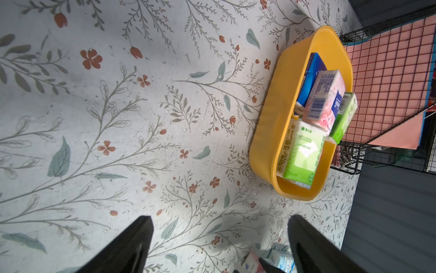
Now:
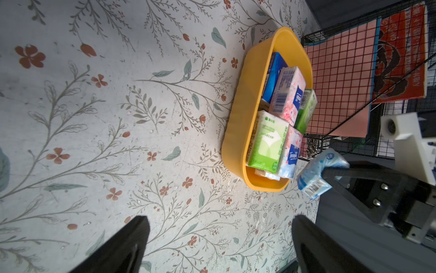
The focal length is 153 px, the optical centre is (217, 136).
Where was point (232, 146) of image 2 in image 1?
[261, 150]
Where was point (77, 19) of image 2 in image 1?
[129, 25]
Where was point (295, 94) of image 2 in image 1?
[334, 99]
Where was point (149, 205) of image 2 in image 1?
[179, 201]
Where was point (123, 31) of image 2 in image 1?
[166, 34]
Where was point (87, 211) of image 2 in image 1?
[127, 200]
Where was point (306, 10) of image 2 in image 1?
[347, 7]
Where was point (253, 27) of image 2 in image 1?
[288, 27]
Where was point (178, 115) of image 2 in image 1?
[210, 115]
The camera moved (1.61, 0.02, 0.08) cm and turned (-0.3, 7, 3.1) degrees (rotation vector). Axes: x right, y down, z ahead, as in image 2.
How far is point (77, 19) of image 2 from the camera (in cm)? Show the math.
Same point in image 1: (129, 25)
Lens distortion: small, but non-square pixels can throw off triangulation
Depth by eye ≈ 13.8 cm
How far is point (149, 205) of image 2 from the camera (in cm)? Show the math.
Same point in image 1: (179, 201)
Lens distortion: small
Corrected for the turn = (179, 201) rotated by (0.3, -7, -3.1) degrees = (162, 205)
Parallax in x = 162 − 149 = 13 px
Pixels from centre = 162 − 217 = -55 px
Depth = (focal length × move right − pixels from centre × move ahead) ÷ parallax = (153 × 1.61 − (-55) × 0.08) ÷ 13 = (246.33 − (-4.4)) ÷ 13 = 250.73 ÷ 13 = 19.3 cm
